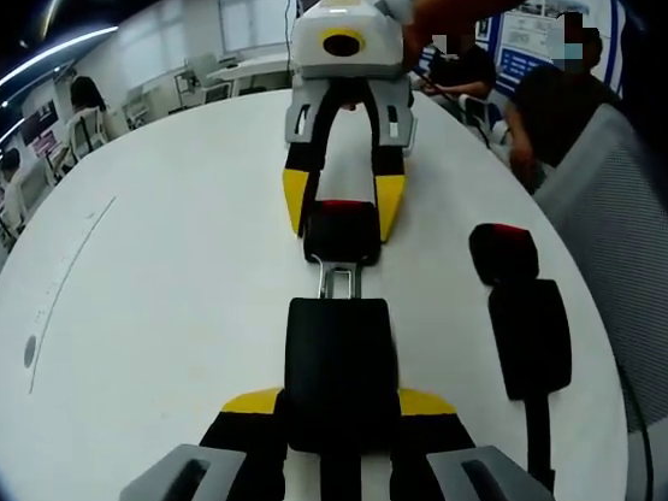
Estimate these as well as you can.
which one is more distant the spot at pixel (x=414, y=384) or the spot at pixel (x=370, y=142) I'd go with the spot at pixel (x=370, y=142).
For the spot at pixel (x=207, y=172) and the spot at pixel (x=402, y=234), which is farther from the camera? The spot at pixel (x=207, y=172), by depth.
i need the depth for the spot at pixel (x=187, y=145) It's roughly 35.4 centimetres from the lens.
At what distance from the camera does the spot at pixel (x=335, y=160) appear? 27.4 centimetres from the camera.
Give me the range from the camera to the spot at pixel (x=163, y=345). Maybe 13.4 centimetres.
